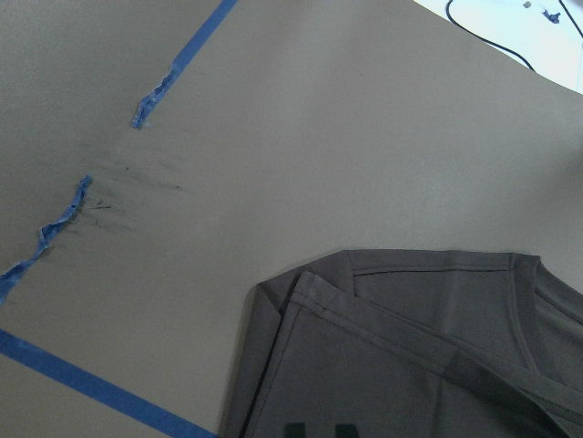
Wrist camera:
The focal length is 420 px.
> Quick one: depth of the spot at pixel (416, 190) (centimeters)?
Maybe 32.0 cm.
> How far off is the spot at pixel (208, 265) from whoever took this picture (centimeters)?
Its depth is about 25.8 cm.
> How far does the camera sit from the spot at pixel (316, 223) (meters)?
It's 0.288 m away.
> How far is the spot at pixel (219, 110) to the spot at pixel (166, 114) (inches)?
I'd say 1.5 in.
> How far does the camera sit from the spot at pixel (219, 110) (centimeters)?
It's about 30.1 cm away.
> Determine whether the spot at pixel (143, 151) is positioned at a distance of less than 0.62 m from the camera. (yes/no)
Yes
